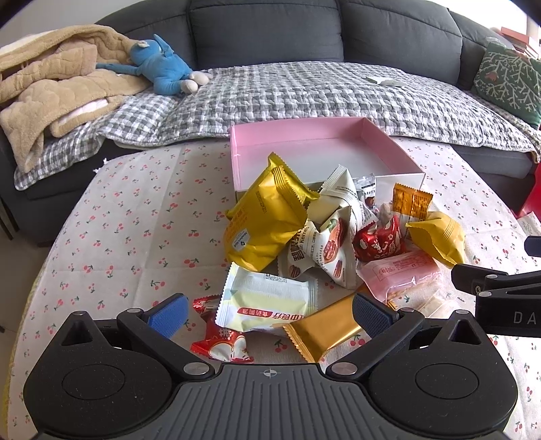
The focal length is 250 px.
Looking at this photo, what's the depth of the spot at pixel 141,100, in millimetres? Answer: 542 millimetres
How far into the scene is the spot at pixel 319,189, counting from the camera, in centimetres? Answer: 26.4 centimetres
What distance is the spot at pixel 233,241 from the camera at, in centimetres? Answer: 22.4 centimetres
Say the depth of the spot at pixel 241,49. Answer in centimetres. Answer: 72.2 centimetres
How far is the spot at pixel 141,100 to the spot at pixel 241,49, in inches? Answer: 16.7 inches
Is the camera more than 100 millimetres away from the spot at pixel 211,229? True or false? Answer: true
